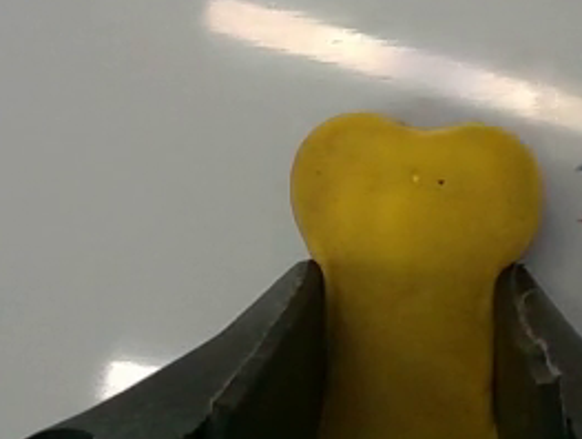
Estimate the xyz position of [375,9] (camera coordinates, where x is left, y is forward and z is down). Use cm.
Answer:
(-1.6, 16.4, -4.0)

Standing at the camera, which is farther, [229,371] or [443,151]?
[443,151]

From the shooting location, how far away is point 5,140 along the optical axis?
7.29 inches

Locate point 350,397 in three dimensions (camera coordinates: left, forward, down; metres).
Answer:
(-0.010, 0.140, 0.028)

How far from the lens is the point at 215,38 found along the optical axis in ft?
0.568

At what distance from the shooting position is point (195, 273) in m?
0.174

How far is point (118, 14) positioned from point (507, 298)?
99 mm

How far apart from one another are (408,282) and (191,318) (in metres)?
0.056

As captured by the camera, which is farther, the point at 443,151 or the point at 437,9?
the point at 437,9

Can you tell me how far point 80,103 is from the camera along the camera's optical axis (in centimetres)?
18.1

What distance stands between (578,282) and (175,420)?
0.305 feet

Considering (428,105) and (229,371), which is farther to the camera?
(428,105)

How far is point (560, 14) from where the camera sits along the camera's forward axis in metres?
0.154

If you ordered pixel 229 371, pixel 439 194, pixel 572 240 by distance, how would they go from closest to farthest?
pixel 229 371, pixel 439 194, pixel 572 240

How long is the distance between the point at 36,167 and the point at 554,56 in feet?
0.341

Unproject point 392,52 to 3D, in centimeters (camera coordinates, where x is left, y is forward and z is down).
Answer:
(-1.9, 16.3, -3.2)

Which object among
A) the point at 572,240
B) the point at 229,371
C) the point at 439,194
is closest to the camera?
the point at 229,371

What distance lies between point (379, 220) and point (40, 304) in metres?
0.082

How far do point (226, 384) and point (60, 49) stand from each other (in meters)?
0.107

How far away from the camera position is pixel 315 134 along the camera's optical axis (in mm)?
139

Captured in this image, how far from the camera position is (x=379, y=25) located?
164mm

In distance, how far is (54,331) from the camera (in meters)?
0.183

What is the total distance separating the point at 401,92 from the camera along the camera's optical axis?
16.2 centimetres
